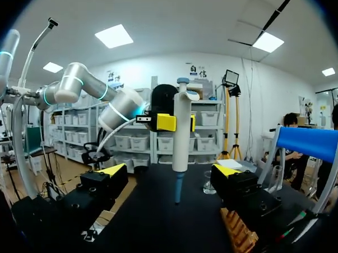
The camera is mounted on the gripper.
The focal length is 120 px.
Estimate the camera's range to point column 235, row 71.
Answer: 2.21 m
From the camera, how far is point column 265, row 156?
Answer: 1.72 m
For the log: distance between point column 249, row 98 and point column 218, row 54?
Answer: 1.26 m
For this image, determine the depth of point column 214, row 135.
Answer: 2.23 m
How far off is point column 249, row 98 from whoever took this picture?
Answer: 2.19 m
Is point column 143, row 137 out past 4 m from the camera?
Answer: No
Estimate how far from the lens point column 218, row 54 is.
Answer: 2.25 m
